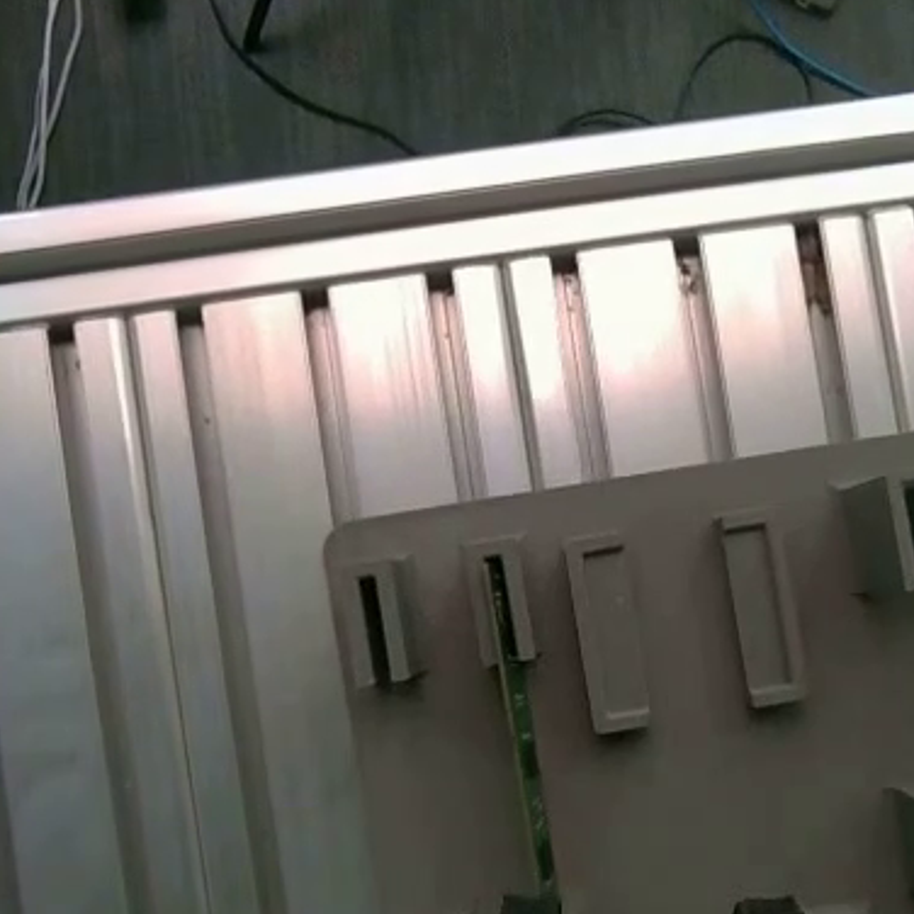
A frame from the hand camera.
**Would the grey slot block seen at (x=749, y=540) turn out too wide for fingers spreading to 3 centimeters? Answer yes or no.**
no

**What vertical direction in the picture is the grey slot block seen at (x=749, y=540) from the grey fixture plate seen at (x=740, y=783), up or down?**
up

